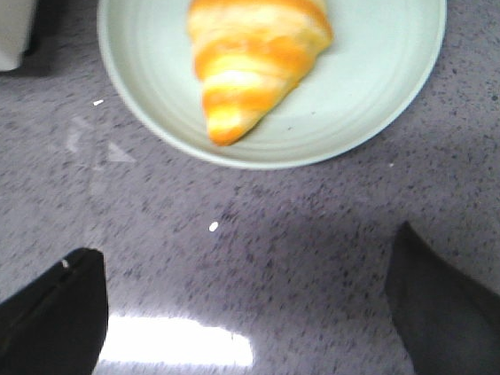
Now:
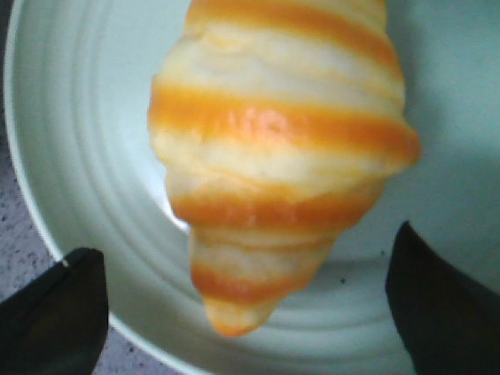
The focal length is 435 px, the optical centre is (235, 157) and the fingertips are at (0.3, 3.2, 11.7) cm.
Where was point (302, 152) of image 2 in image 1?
[274, 7]
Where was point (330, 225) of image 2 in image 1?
[286, 64]
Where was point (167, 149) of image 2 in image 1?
[199, 21]
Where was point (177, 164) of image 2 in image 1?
[205, 27]
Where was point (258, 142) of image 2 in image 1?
[253, 3]
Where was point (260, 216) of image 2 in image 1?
[249, 48]
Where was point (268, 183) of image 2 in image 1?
[256, 27]
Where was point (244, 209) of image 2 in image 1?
[241, 44]
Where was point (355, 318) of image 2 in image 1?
[297, 144]
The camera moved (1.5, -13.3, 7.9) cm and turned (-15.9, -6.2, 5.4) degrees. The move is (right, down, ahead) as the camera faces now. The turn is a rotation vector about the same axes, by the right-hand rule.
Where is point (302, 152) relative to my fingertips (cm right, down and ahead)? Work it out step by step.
In image 1: (274, 7)
Lens distortion: small
Without the rotation = (274, 7) rotated by (15.9, 6.2, -5.4) degrees = (309, -157)
Shift in y = -157 - 152 = -309 px
Pixels from centre = -157 - 157 = -314 px
Depth = (focal length * move down - pixels from centre * move ahead) / shift = (435 * (-13.3) - (-314) * 7.9) / (-309) = (-5785.5 - (-2480.6)) / (-309) = -3304.9 / (-309) = 10.7 cm
Right of the camera = (x - centre x) * depth / focal length = (302 - 235) * 10.7 / 435 = 1.6 cm
Down from the camera = (y - centre y) * depth / focal length = (152 - 157) * 10.7 / 435 = -0.1 cm
Offset = (right, down, depth) - fingertips = (1.6, -0.1, 10.7) - (0.3, 3.2, 11.7) = (1.3, -3.3, -1.0) cm
If I closed now, would that point be between the fingertips? no
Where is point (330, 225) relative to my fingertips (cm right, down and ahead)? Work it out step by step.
In image 1: (286, 64)
Lens distortion: small
Without the rotation = (286, 64) rotated by (15.9, 6.2, -5.4) degrees = (327, -85)
Shift in y = -85 - 225 = -310 px
Pixels from centre = -85 - 157 = -242 px
Depth = (focal length * move down - pixels from centre * move ahead) / shift = (435 * (-13.3) - (-242) * 7.9) / (-310) = (-5785.5 - (-1911.8)) / (-310) = -3873.7 / (-310) = 12.5 cm
Right of the camera = (x - centre x) * depth / focal length = (330 - 235) * 12.5 / 435 = 2.7 cm
Down from the camera = (y - centre y) * depth / focal length = (225 - 157) * 12.5 / 435 = 2.0 cm
Offset = (right, down, depth) - fingertips = (2.7, 2.0, 12.5) - (0.3, 3.2, 11.7) = (2.4, -1.2, 0.8) cm
If I closed now, would that point be between the fingertips? maybe
